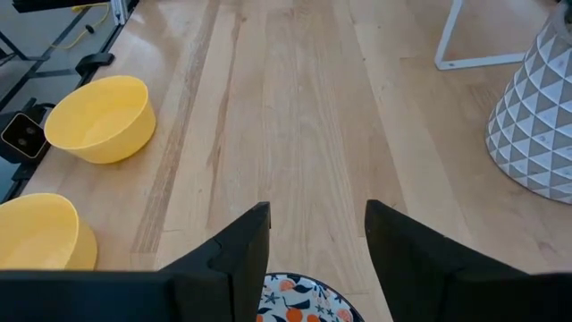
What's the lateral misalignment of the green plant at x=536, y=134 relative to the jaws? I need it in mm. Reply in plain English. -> Compared with the fingertips, the green plant at x=536, y=134 sits off to the side by 186 mm right.
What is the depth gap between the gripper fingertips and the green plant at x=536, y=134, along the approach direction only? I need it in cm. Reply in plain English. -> In the gripper's forward direction, the gap from the tips to the green plant at x=536, y=134 measures 12.6 cm.
